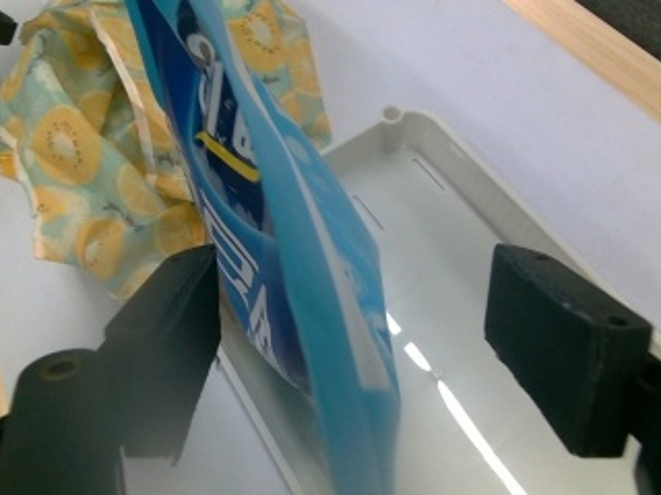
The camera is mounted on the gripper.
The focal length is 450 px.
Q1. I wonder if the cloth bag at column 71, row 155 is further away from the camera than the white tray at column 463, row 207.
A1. no

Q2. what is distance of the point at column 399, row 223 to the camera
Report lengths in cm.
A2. about 32.4 cm

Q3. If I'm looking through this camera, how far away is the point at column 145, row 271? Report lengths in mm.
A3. about 261 mm

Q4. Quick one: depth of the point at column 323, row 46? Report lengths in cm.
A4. about 40.3 cm

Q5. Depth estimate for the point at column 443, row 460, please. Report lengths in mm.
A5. about 262 mm

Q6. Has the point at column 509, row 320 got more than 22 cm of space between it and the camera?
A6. no

